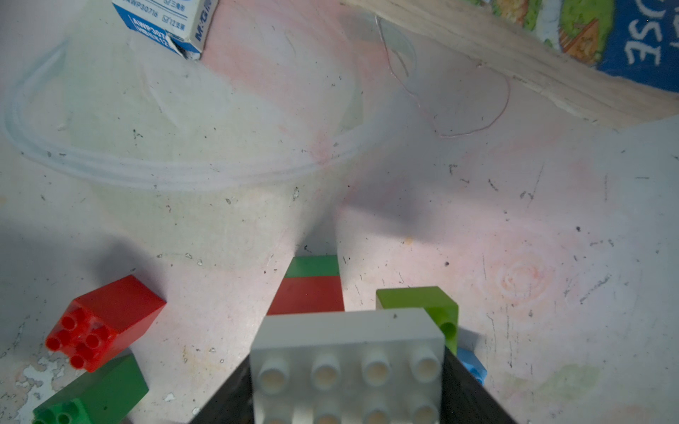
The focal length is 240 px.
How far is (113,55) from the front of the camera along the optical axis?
162 millimetres

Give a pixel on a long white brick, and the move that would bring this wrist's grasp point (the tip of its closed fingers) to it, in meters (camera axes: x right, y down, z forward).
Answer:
(349,341), offset (0.001, -0.017, -0.025)

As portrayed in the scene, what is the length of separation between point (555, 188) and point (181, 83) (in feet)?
0.892

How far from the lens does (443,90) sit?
0.537ft

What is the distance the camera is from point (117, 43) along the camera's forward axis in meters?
0.161

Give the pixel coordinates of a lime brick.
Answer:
(423, 305)

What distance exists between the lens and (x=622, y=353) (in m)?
0.186

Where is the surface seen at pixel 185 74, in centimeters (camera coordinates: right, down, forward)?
(-10.8, -9.3, 16.3)

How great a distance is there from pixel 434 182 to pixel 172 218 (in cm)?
19.2

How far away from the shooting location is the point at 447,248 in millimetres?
176

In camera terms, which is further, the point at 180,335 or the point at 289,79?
the point at 180,335

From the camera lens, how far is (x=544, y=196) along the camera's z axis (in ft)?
0.564

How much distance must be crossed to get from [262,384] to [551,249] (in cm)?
20.9

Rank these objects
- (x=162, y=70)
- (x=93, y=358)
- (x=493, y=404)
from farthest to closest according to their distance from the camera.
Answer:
(x=162, y=70)
(x=93, y=358)
(x=493, y=404)

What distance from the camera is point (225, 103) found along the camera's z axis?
0.166 m

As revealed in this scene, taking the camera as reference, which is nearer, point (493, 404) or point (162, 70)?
point (493, 404)

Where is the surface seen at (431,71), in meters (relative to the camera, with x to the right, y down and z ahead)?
(0.061, -0.094, 0.162)

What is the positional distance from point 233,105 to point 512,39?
0.179 metres

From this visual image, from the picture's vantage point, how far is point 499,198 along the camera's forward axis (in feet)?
0.564
